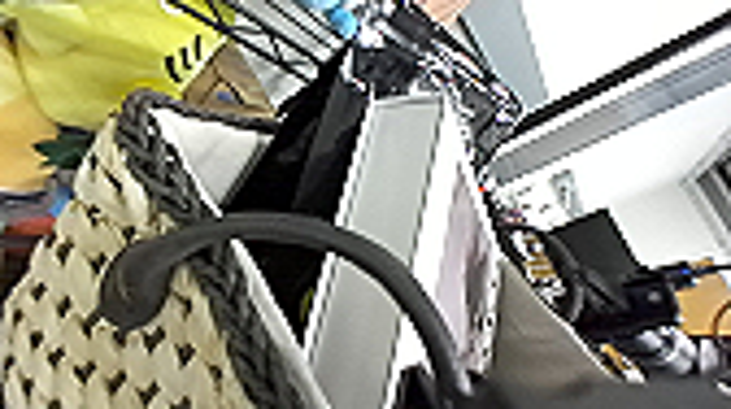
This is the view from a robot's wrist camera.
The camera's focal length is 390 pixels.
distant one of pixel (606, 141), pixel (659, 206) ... pixel (659, 206)
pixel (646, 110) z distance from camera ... 1.63 m
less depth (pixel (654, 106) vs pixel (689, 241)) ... pixel (654, 106)
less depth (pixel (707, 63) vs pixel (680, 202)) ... pixel (707, 63)
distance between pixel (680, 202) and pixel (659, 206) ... 0.16 m
